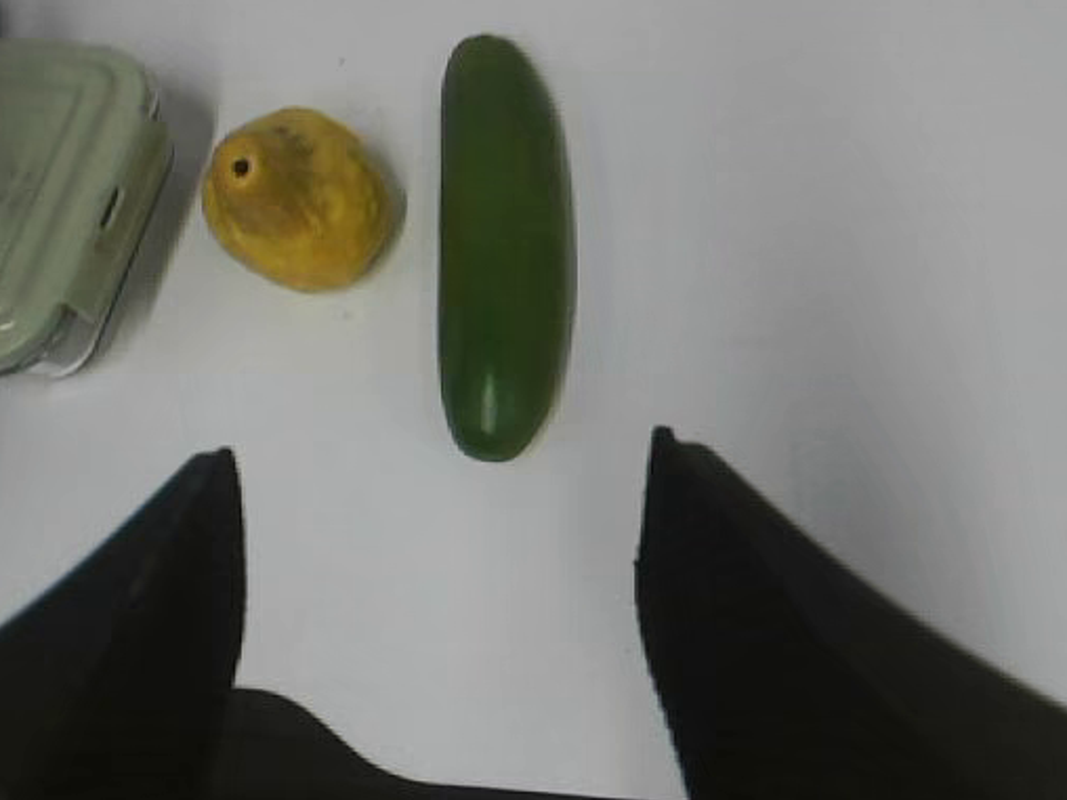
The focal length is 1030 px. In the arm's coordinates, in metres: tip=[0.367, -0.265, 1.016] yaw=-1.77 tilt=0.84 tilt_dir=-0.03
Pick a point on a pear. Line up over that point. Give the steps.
Pear: pixel (301, 198)
Going straight down, the gripper lands at: (571, 654)
Error right in the image ≈ -0.084 m
Error up in the image ≈ 0.153 m
Image right, in the arm's axes = (cos(yaw), sin(yaw)) = (cos(-1.77), sin(-1.77)) = (-0.198, -0.980)
Image up, in the arm's axes = (-sin(yaw), cos(yaw)) = (0.980, -0.198)
Move = error right * image right + error up * image up = -0.084 * (-0.198, -0.980) + 0.153 * (0.980, -0.198) = (0.167, 0.052) m
New position = tip + move = (0.367, -0.265) + (0.167, 0.052) = (0.534, -0.213) m
Length of the move = sqrt(0.167^2 + 0.052^2) = 0.175 m
Lined up to begin with (within 0.02 m)? 0.175 >= 0.02, so no
